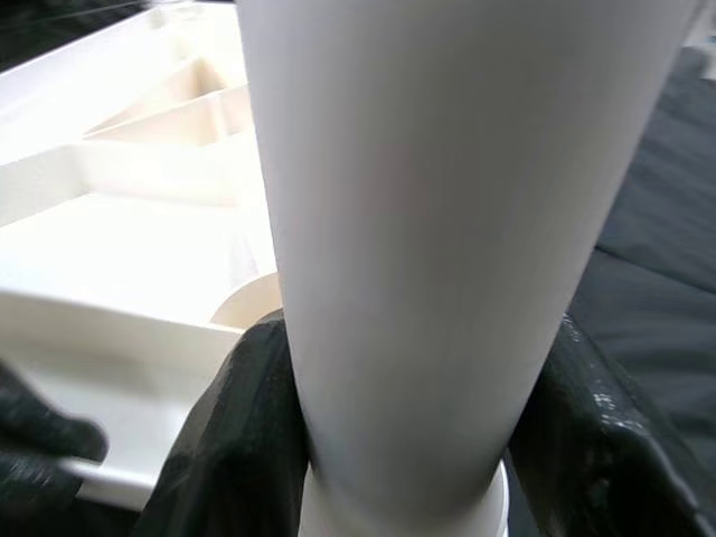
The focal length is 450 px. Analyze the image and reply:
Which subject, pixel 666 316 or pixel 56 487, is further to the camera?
pixel 666 316

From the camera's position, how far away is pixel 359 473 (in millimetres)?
64

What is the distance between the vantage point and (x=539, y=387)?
0.064 metres

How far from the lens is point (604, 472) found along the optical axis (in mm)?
56

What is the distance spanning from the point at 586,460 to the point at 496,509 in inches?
1.30

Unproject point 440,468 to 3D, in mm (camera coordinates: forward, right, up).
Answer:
(62, 12, -29)

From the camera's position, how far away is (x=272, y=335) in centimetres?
7.0

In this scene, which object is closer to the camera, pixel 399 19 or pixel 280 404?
pixel 399 19

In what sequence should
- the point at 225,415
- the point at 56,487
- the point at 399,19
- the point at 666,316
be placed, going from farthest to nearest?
the point at 666,316
the point at 56,487
the point at 225,415
the point at 399,19

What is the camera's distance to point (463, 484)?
0.067m

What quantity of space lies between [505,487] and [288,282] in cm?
6.3

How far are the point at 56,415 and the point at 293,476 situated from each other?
4.25 inches

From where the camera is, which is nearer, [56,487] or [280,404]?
[280,404]

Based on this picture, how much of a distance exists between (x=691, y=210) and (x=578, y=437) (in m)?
0.305

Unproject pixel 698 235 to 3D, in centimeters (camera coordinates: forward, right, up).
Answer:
(26.9, 20.6, 1.3)

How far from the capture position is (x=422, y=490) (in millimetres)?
65

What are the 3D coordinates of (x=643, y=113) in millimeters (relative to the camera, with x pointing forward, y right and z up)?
(44, 28, 14)

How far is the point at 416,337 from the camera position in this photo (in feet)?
0.164

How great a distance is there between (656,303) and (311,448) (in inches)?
8.61

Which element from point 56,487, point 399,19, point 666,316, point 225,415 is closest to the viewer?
point 399,19

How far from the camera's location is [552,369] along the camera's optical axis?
63 millimetres

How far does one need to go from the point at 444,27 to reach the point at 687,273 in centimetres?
27.0

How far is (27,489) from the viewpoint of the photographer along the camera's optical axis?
0.404 ft
